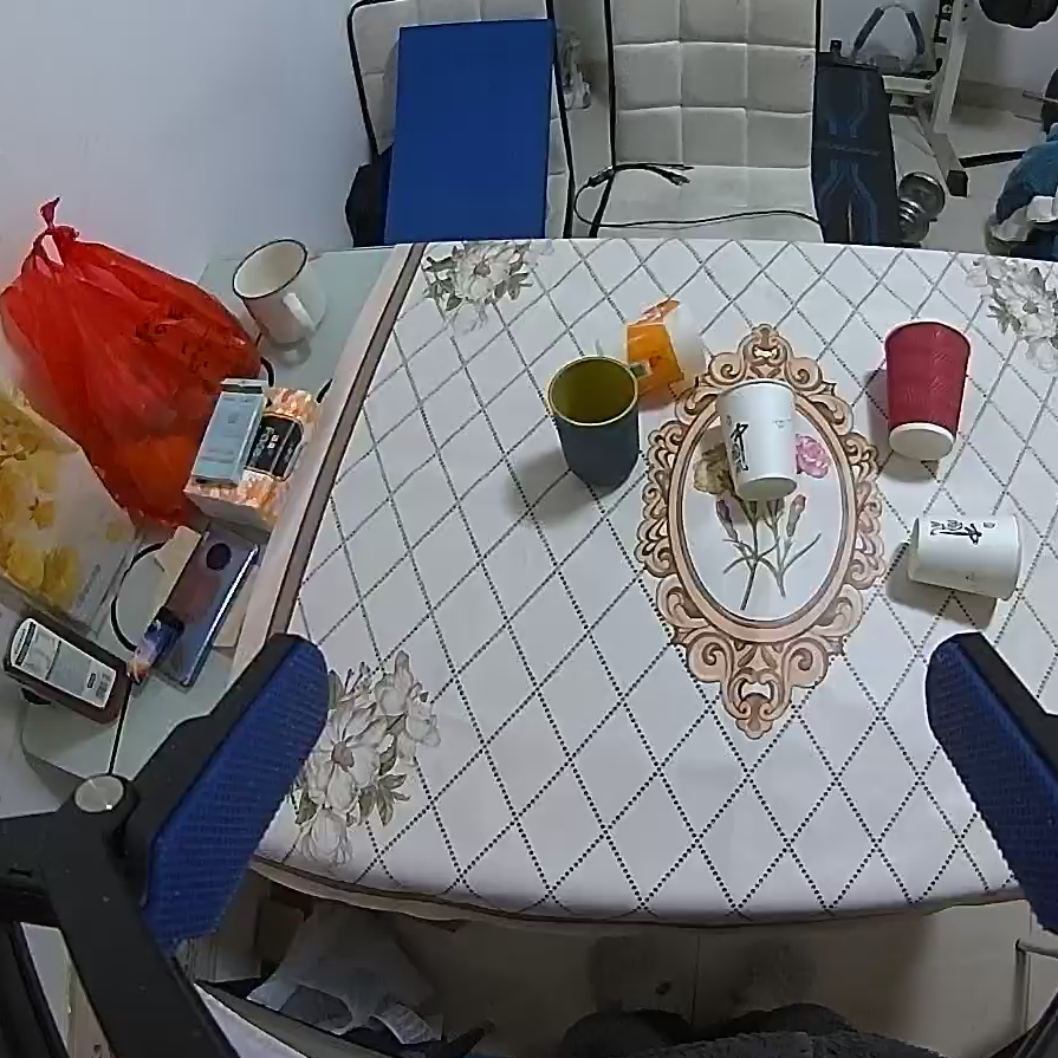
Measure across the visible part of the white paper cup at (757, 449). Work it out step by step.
Physical size ≈ 10.4 cm
Endpoints: (755, 379), (760, 500)
Size in pixels = √((760 - 755)² + (500 - 379)²) = 121 px
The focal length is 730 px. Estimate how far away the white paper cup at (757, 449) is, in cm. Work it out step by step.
Depth = focal length · physical size / size in pixels = 730 · 10.4 / 121 = 62.7 cm
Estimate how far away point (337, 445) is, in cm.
69.6
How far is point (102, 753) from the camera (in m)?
0.51
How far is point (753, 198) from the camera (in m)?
1.35
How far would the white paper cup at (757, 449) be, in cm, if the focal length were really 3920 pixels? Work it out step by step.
Depth = focal length · physical size / size in pixels = 3920 · 10.4 / 121 = 336.9 cm
